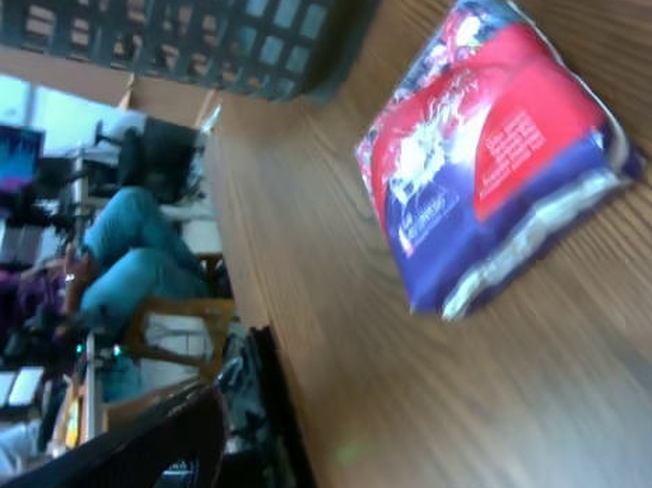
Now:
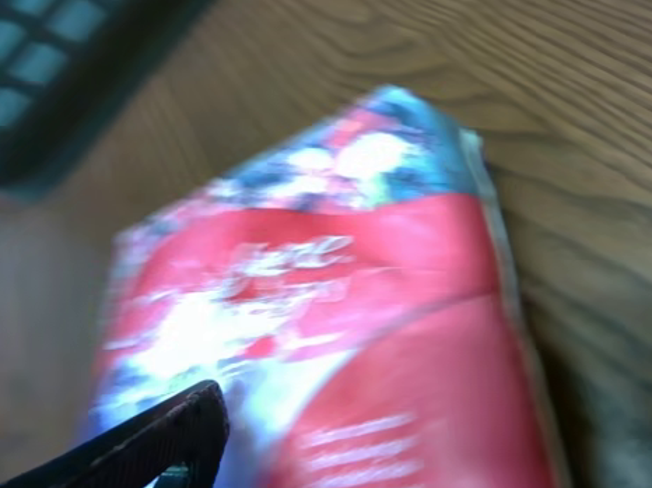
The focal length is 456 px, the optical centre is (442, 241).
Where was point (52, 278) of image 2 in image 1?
hidden
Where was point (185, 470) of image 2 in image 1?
on the gripper
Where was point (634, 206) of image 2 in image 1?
out of view
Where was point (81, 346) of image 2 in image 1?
hidden
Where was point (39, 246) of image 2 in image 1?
[347, 128]
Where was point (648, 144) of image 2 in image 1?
out of view
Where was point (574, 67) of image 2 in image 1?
out of view
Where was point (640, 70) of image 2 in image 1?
out of view
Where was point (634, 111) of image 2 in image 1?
out of view
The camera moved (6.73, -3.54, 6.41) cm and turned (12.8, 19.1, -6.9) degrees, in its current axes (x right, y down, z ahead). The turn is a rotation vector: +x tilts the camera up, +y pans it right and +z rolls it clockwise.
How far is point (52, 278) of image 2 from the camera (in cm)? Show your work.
In image 1: hidden, so can't triangulate
Estimated depth: about 28.5 cm
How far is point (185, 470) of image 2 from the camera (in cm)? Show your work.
In image 1: it moves with the camera, so can't triangulate
Estimated depth: about 8.2 cm
